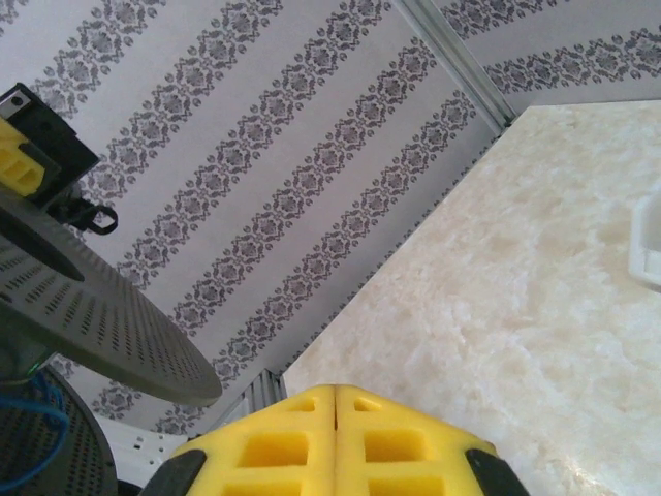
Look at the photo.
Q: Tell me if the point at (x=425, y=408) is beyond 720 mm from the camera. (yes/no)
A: No
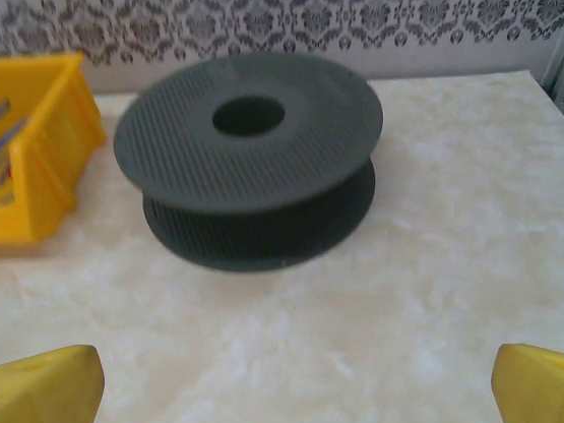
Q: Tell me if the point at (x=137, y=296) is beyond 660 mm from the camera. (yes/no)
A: No
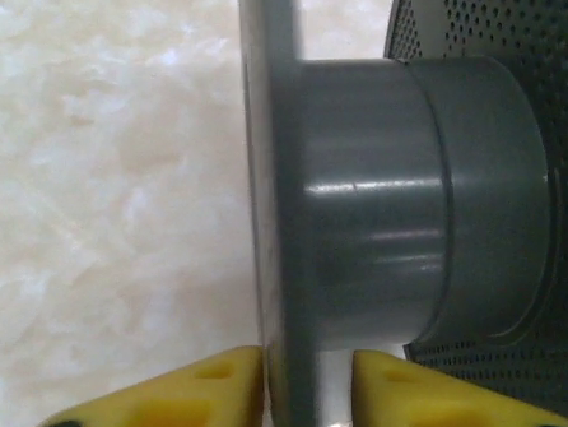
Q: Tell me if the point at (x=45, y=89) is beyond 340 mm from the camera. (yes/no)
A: No
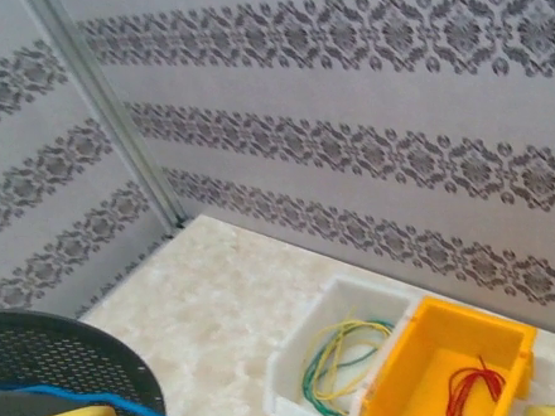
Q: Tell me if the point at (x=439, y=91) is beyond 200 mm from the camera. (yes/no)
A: Yes
